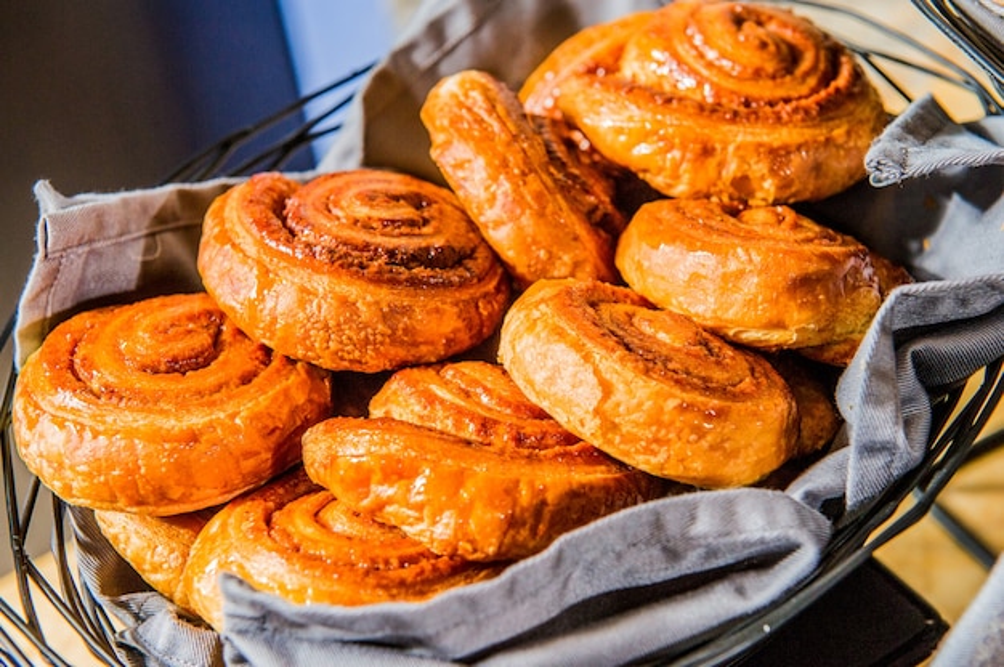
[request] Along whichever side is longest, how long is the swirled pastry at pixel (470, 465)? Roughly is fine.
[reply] 4 inches
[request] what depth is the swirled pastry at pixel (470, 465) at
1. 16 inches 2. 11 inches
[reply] 1. 16 inches
